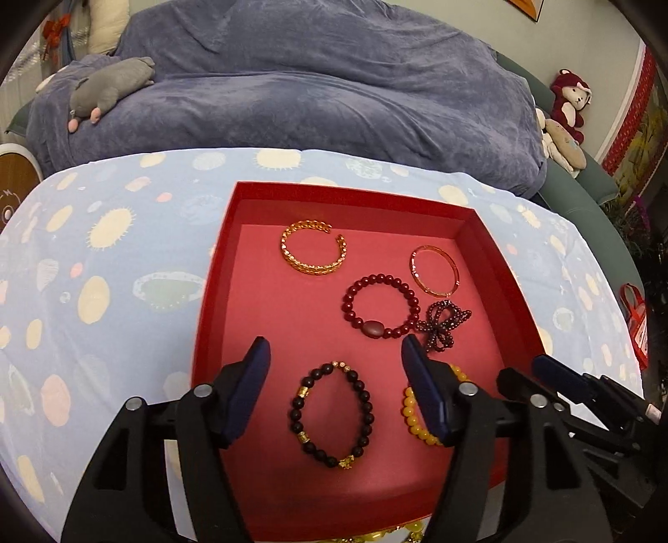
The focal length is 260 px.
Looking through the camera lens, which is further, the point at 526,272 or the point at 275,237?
the point at 526,272

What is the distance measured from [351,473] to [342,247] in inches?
7.12

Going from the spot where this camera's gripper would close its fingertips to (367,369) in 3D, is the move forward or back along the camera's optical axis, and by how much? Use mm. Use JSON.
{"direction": "forward", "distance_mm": 41}

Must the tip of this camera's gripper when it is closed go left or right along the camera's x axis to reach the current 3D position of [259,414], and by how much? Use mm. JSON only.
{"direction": "left", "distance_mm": 47}

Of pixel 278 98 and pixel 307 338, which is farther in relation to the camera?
pixel 278 98

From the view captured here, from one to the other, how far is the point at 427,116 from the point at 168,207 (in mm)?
855

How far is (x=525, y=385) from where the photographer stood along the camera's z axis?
0.100m

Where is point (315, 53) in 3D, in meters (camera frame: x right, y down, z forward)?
(-0.080, -0.891, 0.769)

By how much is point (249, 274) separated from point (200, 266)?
46mm

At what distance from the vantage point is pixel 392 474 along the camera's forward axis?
126 mm

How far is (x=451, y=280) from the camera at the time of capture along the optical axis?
23.8cm

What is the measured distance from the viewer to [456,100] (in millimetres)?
863

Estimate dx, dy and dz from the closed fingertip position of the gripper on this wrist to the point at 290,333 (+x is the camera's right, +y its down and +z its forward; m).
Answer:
(-0.031, 0.009, 0.048)

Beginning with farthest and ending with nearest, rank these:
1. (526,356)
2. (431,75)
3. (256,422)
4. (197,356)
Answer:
1. (431,75)
2. (526,356)
3. (256,422)
4. (197,356)

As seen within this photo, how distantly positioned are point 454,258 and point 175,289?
0.890ft

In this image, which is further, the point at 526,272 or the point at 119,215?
the point at 526,272

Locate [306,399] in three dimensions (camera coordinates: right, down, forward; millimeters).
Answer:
(-18, 83, 152)

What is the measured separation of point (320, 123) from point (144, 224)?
0.602 m

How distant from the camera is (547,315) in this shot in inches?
9.25

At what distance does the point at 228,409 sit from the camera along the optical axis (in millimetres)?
69

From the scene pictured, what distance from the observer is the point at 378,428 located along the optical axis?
146 mm

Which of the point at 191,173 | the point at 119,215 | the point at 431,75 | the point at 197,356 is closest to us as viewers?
the point at 197,356

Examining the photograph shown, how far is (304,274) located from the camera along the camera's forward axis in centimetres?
21.1

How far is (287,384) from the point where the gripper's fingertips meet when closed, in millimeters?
56

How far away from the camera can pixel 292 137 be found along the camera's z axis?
663mm

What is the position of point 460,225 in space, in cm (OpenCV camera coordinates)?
(14.0, -5.1, 25.9)

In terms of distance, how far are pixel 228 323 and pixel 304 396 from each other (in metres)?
0.075
